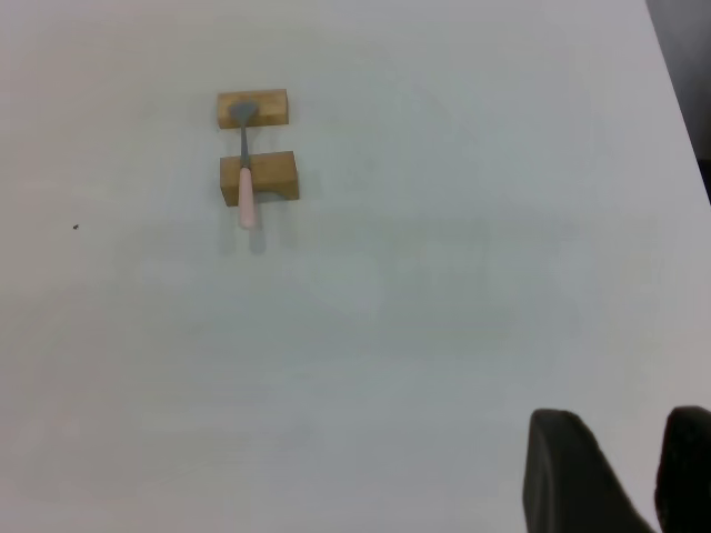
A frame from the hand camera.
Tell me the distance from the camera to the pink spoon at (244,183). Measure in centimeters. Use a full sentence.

The pink spoon at (244,183) appears at a camera distance of 53.9 cm.

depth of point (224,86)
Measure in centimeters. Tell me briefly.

Point (224,86) sits 64.9 cm from the camera.

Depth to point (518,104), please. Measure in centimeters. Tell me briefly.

Point (518,104) sits 63.5 cm from the camera.

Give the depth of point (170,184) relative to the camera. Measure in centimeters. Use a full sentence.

The estimated depth of point (170,184) from the camera is 59.5 cm.

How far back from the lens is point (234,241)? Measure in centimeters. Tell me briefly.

Looking through the camera, point (234,241) is about 56.7 cm away.

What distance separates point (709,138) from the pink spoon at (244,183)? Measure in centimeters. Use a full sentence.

As the crow flies, point (709,138) to the pink spoon at (244,183) is 100.1 cm.

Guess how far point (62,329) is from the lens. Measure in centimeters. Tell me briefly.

The camera's distance to point (62,329) comes out to 53.0 cm.

